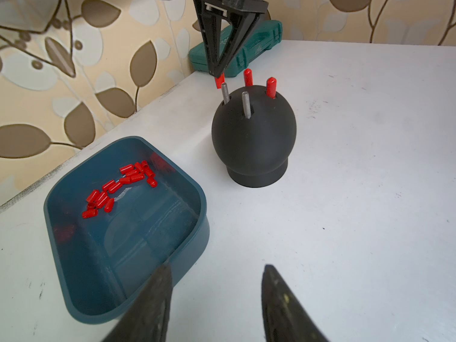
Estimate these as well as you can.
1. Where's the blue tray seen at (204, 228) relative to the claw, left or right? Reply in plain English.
Left, that's it.
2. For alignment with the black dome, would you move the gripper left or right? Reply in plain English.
That's right.
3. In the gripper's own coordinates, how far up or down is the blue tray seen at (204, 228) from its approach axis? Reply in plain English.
Go 7.7 cm down.
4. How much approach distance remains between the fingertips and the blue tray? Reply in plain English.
About 10.7 cm along the axis.
